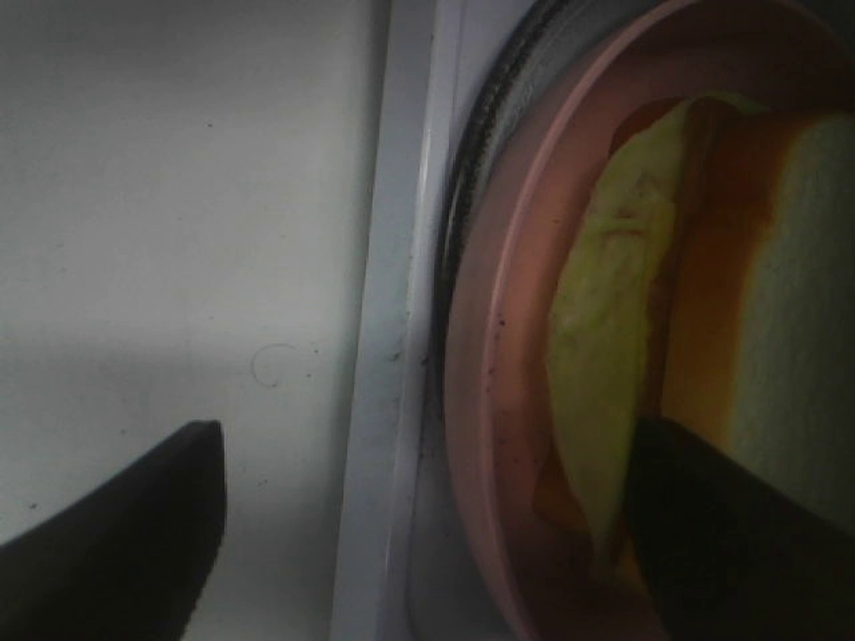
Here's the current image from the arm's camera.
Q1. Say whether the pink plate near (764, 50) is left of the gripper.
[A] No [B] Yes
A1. A

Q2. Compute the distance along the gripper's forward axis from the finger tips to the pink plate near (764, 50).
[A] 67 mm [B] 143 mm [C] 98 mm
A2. C

